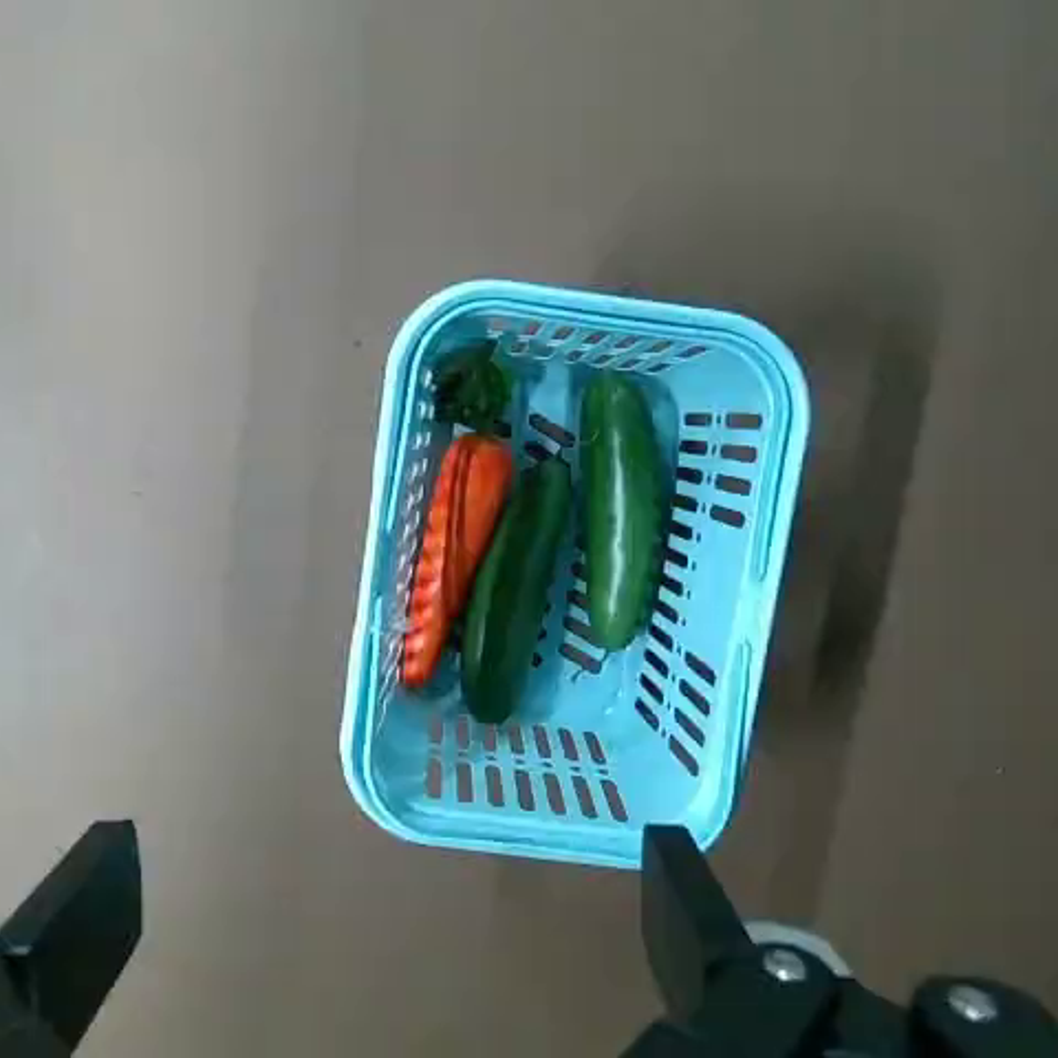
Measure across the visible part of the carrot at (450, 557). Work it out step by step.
Actual size ~ 16.6 cm
Opposite edges: (414, 685), (484, 437)
Size in the image = sqrt((484 - 414)**2 + (685 - 437)**2) = 258 px
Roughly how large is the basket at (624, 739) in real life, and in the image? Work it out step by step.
Actual size ~ 27.2 cm
Opposite edges: (539, 856), (609, 296)
Size in the image = sqrt((609 - 539)**2 + (856 - 296)**2) = 564 px
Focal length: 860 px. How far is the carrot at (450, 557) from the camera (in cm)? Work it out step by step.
Distance = focal length * actual size / size in the image = 860 * 16.6 / 258 = 55.3 cm
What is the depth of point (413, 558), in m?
0.526
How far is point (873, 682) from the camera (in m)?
0.576
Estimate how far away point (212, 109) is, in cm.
51.7
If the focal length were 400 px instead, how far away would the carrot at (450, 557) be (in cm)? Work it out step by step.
Distance = focal length * actual size / size in the image = 400 * 16.6 / 258 = 25.7 cm
